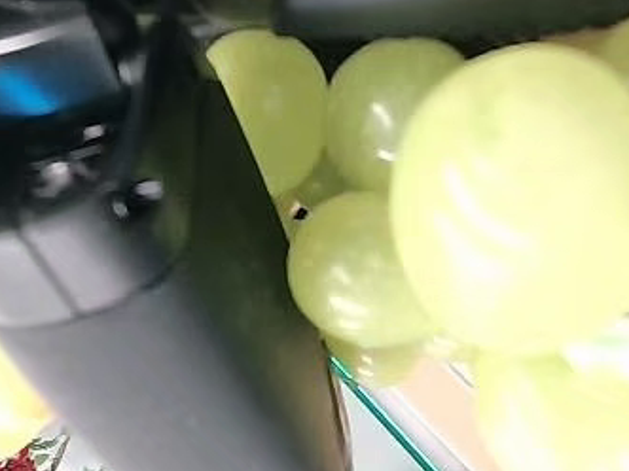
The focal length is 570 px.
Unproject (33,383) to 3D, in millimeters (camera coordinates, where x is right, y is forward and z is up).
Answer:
(-33, 66, -17)

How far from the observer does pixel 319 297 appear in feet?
0.252

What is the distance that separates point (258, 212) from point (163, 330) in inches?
0.78

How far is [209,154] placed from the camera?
0.204 ft

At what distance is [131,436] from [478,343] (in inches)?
1.75

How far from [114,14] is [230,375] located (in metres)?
0.041

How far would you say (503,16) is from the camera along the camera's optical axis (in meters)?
0.063

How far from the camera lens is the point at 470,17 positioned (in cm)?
6.3

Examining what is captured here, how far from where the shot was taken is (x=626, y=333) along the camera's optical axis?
0.061m

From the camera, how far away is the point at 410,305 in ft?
0.247

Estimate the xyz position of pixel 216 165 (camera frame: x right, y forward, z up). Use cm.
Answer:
(-1.1, 6.4, 0.8)

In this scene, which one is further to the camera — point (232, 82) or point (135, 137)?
point (232, 82)

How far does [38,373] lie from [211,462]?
0.026m

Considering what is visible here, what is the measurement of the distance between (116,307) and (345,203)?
0.034m

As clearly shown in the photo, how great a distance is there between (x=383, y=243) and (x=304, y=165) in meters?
0.021

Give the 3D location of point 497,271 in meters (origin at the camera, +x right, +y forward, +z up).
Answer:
(0.018, 0.055, -0.003)

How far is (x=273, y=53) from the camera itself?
82 mm

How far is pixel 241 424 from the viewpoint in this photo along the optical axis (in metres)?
0.074

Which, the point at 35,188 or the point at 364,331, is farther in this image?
the point at 364,331

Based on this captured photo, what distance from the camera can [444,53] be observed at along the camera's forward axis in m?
0.074
